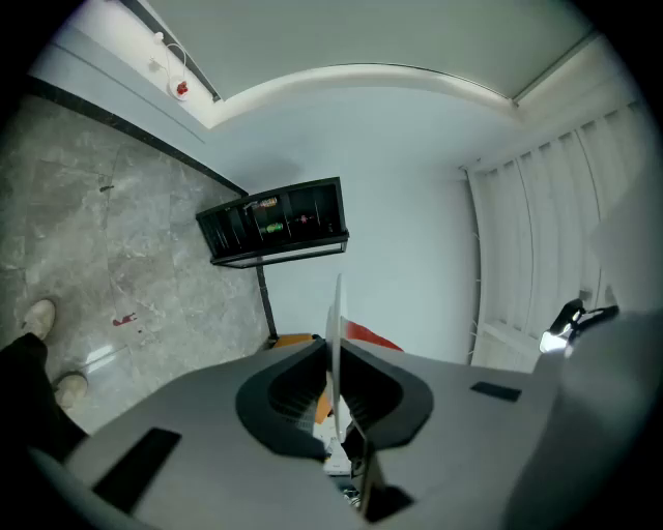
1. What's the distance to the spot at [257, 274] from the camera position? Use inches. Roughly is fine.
I'd estimate 66 inches.
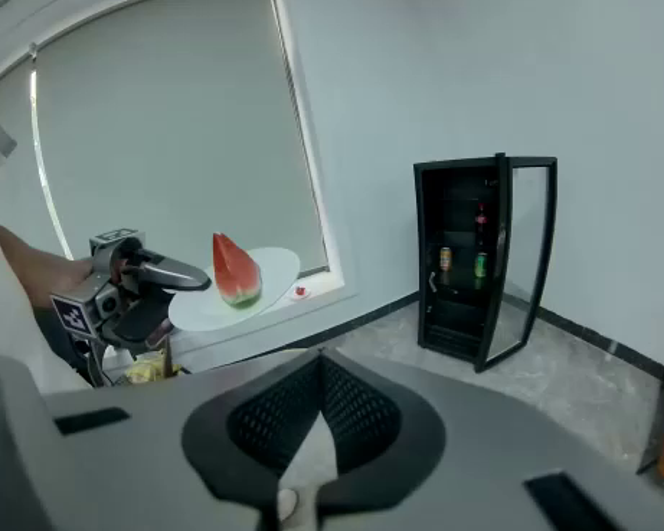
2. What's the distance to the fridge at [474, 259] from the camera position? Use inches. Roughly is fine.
I'd estimate 41 inches.
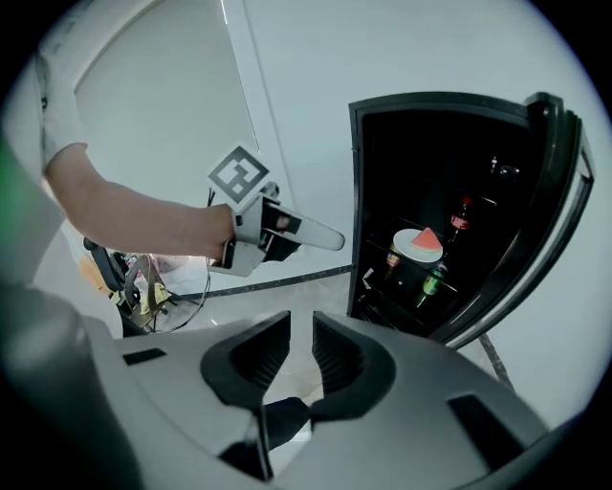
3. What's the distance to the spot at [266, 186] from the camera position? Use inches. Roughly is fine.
I'd estimate 6 inches.
